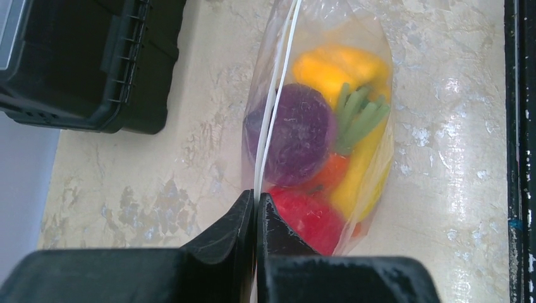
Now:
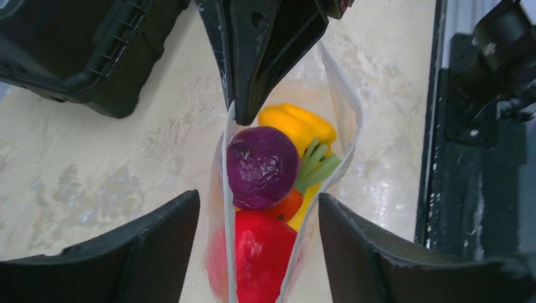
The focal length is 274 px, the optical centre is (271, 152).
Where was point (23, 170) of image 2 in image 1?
[91, 199]
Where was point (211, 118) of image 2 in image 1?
[241, 113]
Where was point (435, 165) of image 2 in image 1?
[527, 112]
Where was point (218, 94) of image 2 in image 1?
[242, 84]
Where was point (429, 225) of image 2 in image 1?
[528, 191]
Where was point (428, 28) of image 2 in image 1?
out of view
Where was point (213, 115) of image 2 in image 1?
[243, 108]
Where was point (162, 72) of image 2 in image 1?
[182, 75]
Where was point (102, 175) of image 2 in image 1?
[154, 192]
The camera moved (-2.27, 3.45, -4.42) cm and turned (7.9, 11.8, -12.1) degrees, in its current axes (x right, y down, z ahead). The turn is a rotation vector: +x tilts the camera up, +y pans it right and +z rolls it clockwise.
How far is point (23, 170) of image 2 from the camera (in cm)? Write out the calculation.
Same point in image 1: (91, 199)
Lens distortion: small
With the camera's turn undone = (91, 199) rotated by (-7.9, -11.8, 12.1) degrees = (-23, 197)
Shift in x = -23 - 23 = -46 px
Pixels from centre = -23 - 271 = -294 px
Depth = (focal length × move right - pixels from centre × move ahead) / shift = (274 × (-2.27) - (-294) × (-4.42)) / (-46) = (-621.98 - 1299.48) / (-46) = -1921.46 / (-46) = 41.8 cm
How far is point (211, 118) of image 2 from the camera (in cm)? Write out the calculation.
Same point in image 1: (241, 113)
Lens distortion: small
With the camera's turn undone = (241, 113) rotated by (-7.9, -11.8, 12.1) degrees = (188, 138)
Shift in x = 188 - 211 = -23 px
Pixels from centre = 188 - 271 = -83 px
Depth = (focal length × move right - pixels from centre × move ahead) / shift = (274 × (-2.27) - (-83) × (-4.42)) / (-23) = (-621.98 - 366.86) / (-23) = -988.84 / (-23) = 43.0 cm
